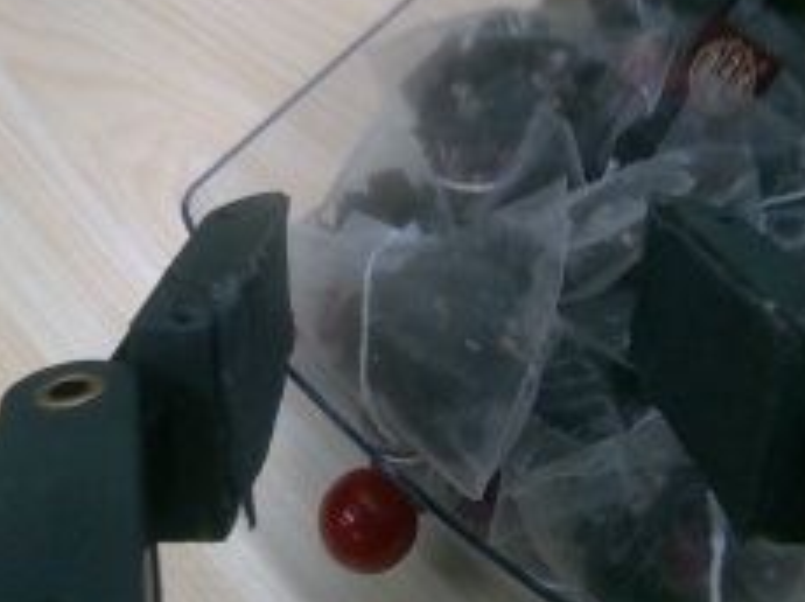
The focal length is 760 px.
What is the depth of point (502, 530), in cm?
11.3
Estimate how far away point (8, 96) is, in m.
0.26
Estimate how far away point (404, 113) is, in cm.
16.7
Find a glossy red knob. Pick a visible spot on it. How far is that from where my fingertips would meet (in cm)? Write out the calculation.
Where the fingertips would meet: pixel (454, 240), depth: about 11.2 cm
Glossy red knob: pixel (369, 519), depth: about 12.8 cm
Ahead = object depth - fingertip depth = 12.8 - 11.2 = 1.6 cm
Right of the fingertips: about -1.3 cm
Down from the fingertips: about 4.8 cm
Total distance = sqrt(ahead^2 + right^2 + down^2) = sqrt(1.6^2 + (-1.3)^2 + 4.8^2) = 5.2 cm
